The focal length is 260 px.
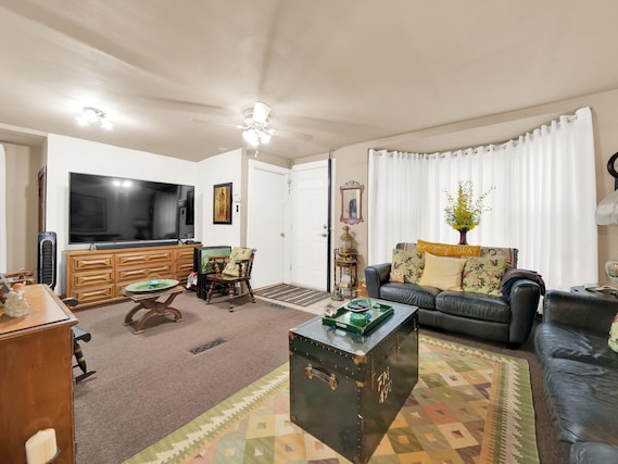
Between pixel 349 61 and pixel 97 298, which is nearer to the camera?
pixel 349 61

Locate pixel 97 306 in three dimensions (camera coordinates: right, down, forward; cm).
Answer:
(-293, 103, 365)

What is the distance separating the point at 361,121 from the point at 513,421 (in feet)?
9.94

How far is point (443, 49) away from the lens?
1886 millimetres

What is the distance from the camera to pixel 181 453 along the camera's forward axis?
131 cm

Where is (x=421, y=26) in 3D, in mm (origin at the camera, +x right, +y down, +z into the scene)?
(727, -1323, 1674)

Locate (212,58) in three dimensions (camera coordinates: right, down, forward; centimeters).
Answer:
(-73, -131, 198)

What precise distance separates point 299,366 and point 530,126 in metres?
3.61

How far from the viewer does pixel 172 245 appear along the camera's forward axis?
184 inches

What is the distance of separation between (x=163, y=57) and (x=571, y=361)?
3.27m

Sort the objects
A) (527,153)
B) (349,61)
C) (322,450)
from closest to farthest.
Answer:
(322,450), (349,61), (527,153)

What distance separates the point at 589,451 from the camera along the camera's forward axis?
32.6 inches

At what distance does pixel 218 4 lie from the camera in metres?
1.52

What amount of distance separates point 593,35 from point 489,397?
2.51 m

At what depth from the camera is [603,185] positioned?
2.49 metres

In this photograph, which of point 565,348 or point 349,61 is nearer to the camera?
point 565,348

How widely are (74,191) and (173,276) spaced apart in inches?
70.6

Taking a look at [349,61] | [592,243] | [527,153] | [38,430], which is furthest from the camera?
[527,153]

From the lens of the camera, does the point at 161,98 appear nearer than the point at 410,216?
Yes

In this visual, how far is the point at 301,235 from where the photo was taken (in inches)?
197

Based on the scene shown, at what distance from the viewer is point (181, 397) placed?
1751mm

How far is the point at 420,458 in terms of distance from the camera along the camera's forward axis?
1267 mm

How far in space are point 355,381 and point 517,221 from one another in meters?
3.27
